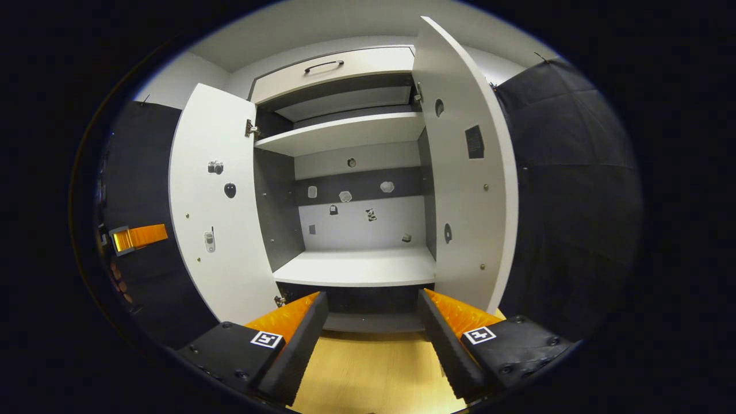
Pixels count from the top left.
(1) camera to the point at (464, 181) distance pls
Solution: About 22.3 centimetres from the camera.
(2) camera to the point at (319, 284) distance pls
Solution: About 50.4 centimetres from the camera.
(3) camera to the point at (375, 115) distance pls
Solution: About 42.2 centimetres from the camera.
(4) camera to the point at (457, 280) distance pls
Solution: About 26.0 centimetres from the camera.
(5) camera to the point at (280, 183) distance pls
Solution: About 64.6 centimetres from the camera.
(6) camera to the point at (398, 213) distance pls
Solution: About 73.5 centimetres from the camera.
